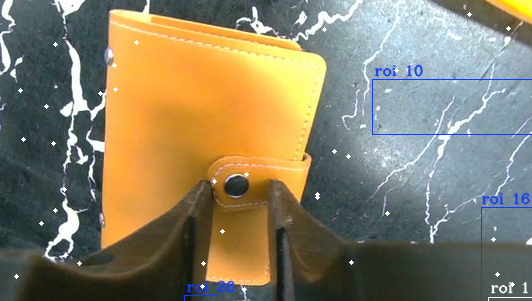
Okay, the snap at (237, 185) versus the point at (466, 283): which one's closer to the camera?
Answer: point at (466, 283)
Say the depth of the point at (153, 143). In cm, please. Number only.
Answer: 14.4
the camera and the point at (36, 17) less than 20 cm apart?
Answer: Yes.
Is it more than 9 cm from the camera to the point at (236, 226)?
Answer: Yes.
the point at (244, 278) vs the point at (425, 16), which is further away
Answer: point at (244, 278)
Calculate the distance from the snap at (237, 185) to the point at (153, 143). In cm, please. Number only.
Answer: 3.5
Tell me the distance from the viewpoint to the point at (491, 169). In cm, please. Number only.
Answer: 15.7
